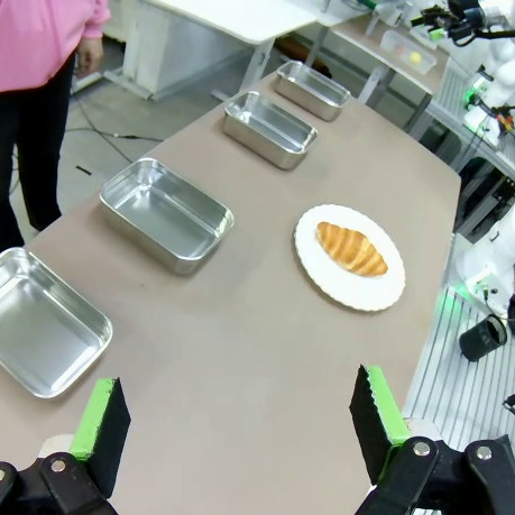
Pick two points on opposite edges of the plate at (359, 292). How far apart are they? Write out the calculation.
Physical span: about 22.7 cm
Edge pixels: (306, 213), (395, 302)
Span in the image = sqrt((395 - 306)^2 + (302 - 213)^2) = 126 px
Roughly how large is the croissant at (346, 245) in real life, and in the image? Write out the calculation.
Physical span: about 13.4 cm
Edge pixels: (323, 222), (377, 275)
Span in the image = sqrt((377 - 323)^2 + (275 - 222)^2) = 76 px
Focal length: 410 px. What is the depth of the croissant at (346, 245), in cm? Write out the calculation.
Distance = focal length * physical span / span in the image = 410 * 13.4 / 76 = 72.3 cm
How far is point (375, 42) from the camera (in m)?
1.609
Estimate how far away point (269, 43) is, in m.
1.345
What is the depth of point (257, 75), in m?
1.463
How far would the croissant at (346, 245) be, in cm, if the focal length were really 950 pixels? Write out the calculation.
Distance = focal length * physical span / span in the image = 950 * 13.4 / 76 = 167.5 cm
